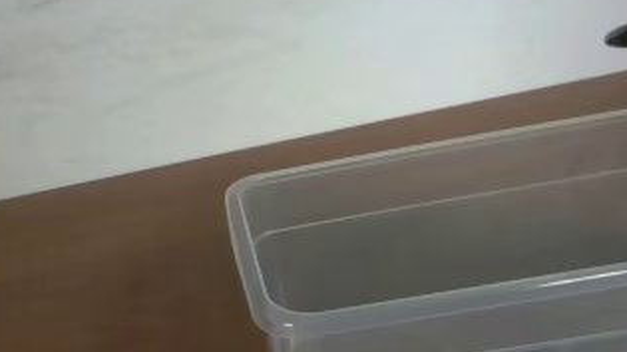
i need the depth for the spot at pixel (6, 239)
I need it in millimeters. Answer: I'd say 506 mm.
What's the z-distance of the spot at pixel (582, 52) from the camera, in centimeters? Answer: Looks like 70.8 cm.
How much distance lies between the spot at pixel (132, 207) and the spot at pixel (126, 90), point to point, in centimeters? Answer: It comes to 11.4 cm.
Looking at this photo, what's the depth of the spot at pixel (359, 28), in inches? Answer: 24.7 in from the camera.
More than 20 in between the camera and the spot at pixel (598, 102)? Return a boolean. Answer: True
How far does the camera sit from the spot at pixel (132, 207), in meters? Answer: That's 0.542 m.
